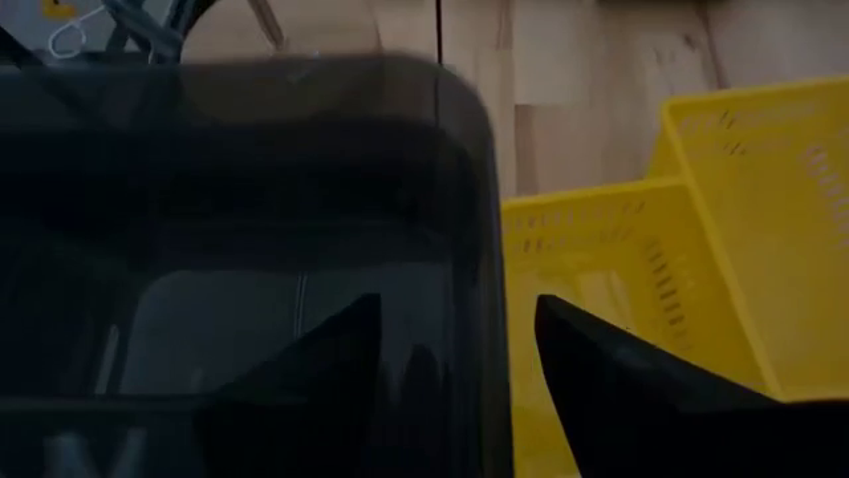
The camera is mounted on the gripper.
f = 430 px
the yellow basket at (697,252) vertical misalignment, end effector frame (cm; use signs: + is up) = -2
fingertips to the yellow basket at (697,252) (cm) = 16
